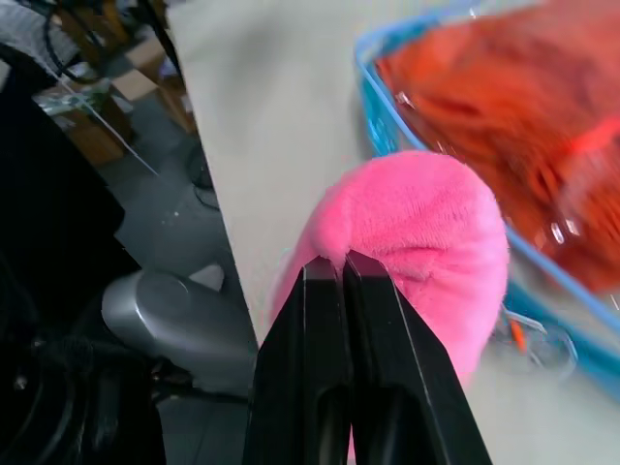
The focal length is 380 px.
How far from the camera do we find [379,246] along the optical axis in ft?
0.329

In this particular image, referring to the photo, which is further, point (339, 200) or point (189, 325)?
point (189, 325)

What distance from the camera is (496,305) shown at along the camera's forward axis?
0.104m

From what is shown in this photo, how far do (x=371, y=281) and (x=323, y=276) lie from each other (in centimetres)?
1.0

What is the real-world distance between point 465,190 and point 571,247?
8.7 cm

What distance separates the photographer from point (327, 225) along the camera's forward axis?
10.0cm

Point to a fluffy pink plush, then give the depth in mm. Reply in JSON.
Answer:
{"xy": [426, 232], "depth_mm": 100}

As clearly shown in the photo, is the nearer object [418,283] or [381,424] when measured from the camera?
[381,424]

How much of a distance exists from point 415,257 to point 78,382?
314 mm

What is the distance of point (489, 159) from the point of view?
7.30 inches

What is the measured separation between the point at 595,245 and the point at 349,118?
0.175 metres

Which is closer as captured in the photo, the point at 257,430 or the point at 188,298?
the point at 257,430

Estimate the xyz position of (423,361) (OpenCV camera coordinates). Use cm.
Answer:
(1.9, 2.1, 6.1)

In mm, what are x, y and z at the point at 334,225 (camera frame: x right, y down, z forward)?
(8, -2, 99)

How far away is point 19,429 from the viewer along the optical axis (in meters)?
0.265

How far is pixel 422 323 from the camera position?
6.9cm

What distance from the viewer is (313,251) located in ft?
0.333

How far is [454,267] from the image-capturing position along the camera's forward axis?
0.100 meters
